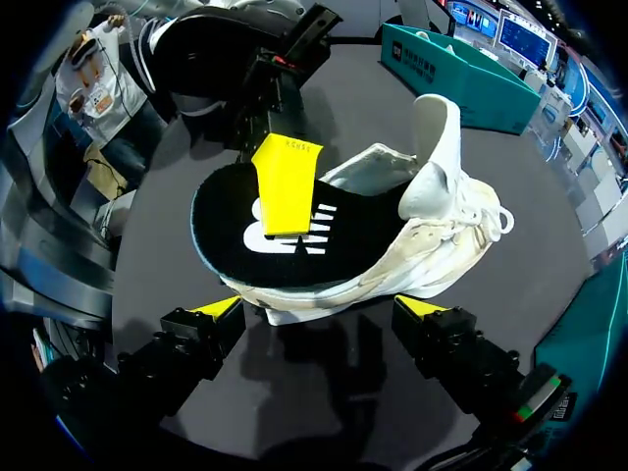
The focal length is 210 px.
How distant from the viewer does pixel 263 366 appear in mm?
164

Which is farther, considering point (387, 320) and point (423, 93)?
point (423, 93)

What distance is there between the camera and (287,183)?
81 millimetres

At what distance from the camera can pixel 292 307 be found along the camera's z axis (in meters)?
0.120

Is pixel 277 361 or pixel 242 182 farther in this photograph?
pixel 277 361

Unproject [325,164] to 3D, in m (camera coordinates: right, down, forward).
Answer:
(0.009, -0.083, 0.272)

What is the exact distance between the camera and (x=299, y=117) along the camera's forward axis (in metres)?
0.086

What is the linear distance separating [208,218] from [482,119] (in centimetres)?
48.4

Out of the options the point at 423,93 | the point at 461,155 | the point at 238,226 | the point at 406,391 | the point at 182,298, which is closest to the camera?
the point at 238,226

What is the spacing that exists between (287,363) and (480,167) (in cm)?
38.8

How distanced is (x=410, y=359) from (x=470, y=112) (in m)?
0.417

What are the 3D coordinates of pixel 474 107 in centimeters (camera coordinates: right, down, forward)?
(29.4, -22.4, 26.1)

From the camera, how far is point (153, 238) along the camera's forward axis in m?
0.238

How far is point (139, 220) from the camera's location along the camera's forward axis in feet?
0.842

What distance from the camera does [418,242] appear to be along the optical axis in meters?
0.105

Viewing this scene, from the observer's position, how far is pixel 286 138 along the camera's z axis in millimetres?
77

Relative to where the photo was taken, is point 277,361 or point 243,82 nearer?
point 243,82

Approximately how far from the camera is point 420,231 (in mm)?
101

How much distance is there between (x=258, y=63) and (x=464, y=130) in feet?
1.318

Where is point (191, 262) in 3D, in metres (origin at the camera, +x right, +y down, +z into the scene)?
(-0.155, 0.045, 0.219)

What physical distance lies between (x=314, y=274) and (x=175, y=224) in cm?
25.6

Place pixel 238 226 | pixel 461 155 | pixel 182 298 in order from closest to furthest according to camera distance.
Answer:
pixel 238 226 < pixel 182 298 < pixel 461 155

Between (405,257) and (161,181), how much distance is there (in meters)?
0.393
